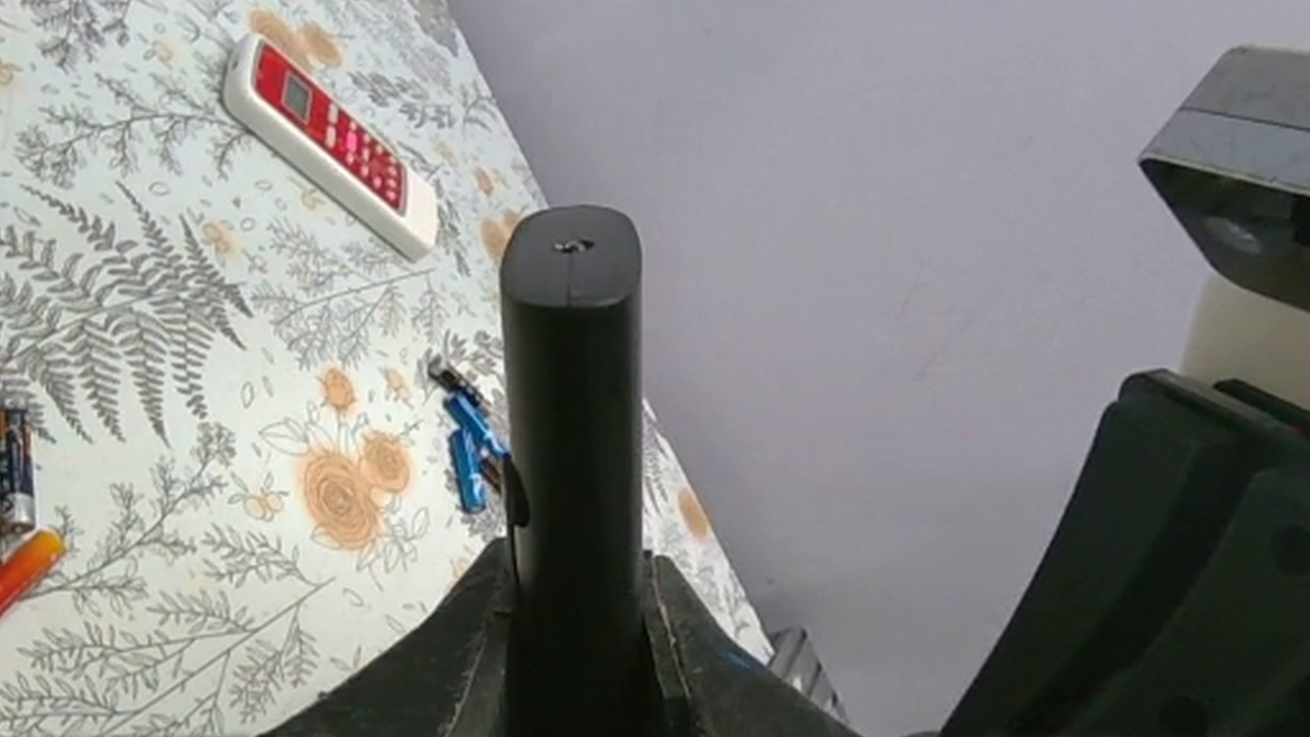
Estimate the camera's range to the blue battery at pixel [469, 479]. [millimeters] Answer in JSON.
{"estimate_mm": 494}
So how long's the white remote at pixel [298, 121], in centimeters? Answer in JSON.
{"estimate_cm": 13.1}
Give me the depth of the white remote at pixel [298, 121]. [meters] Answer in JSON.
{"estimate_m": 0.476}
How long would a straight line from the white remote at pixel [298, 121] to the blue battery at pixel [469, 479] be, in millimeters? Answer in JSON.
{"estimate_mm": 189}
